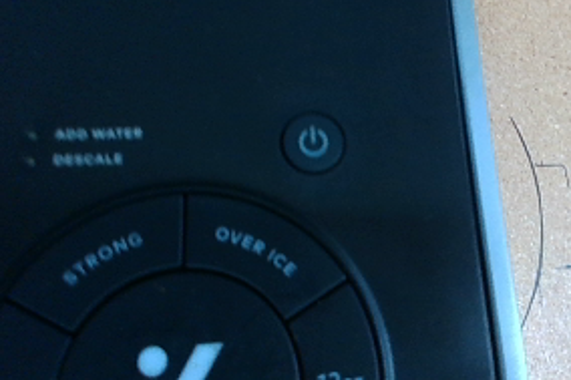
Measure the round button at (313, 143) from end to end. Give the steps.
Real span: about 1.1 cm
Edges: (284, 143), (342, 143)
Span in pixels = 342 - 284 = 58 px
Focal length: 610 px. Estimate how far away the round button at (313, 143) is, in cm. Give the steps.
Depth = focal length * real span / span in pixels = 610 * 1.1 / 58 = 11.6 cm
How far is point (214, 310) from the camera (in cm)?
10.4
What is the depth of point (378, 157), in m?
0.117
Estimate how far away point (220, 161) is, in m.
0.112
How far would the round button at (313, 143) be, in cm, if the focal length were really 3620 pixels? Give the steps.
Depth = focal length * real span / span in pixels = 3620 * 1.1 / 58 = 68.7 cm
